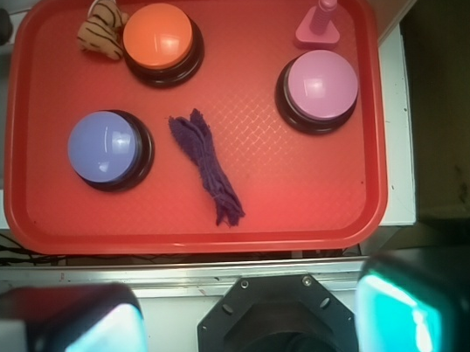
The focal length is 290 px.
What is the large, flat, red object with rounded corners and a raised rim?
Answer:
It is a plastic serving tray.
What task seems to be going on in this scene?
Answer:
A robot seems to be set up to handle or press small objects laid out on a tray.
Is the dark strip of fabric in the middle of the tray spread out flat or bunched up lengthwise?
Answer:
bunched up lengthwise
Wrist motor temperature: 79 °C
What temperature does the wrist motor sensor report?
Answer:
79 °C
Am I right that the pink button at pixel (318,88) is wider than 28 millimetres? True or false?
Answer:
True.
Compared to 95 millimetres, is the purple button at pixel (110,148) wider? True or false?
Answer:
False.
